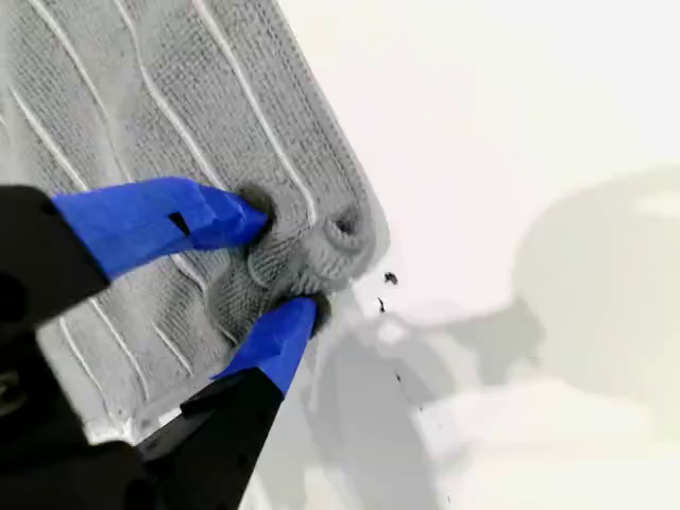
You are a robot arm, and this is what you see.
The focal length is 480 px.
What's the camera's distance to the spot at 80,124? approximately 15 cm
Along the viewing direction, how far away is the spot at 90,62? approximately 14 cm
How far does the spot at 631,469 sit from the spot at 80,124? approximately 18 cm
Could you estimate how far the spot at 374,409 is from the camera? approximately 14 cm
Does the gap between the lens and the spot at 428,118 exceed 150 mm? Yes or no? no
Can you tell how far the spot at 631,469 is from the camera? approximately 12 cm
